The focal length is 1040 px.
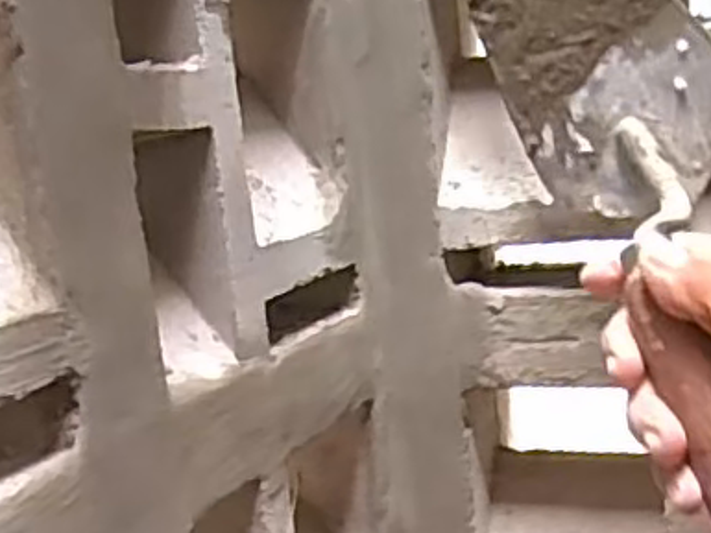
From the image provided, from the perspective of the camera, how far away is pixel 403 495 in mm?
513

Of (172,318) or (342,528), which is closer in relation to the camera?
(172,318)

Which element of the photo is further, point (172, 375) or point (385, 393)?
point (385, 393)

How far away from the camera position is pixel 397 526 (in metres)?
0.51

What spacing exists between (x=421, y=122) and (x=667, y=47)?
0.402ft

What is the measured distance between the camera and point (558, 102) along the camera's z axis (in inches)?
17.07

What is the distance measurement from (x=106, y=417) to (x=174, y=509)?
47 mm

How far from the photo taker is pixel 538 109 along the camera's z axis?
1.446 feet

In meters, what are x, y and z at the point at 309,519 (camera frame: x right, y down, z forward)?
(-0.022, 0.122, 0.507)

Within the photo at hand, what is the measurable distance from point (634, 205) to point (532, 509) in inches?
7.10

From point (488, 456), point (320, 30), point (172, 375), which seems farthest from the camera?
point (488, 456)

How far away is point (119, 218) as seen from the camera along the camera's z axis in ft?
1.05

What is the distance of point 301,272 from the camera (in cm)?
43.5

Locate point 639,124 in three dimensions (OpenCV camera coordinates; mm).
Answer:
(112, -56, 409)

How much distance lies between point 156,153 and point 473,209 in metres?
0.17

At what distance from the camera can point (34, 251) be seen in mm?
297

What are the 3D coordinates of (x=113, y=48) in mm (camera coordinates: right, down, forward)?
(-75, -68, 322)

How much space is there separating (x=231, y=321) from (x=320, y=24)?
15.5 cm

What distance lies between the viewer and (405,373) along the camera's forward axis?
50.1 cm

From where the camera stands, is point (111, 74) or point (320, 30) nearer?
point (111, 74)

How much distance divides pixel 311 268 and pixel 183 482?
0.13 meters

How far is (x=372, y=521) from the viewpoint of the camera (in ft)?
1.65

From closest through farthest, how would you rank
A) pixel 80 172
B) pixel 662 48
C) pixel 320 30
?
pixel 80 172 < pixel 662 48 < pixel 320 30
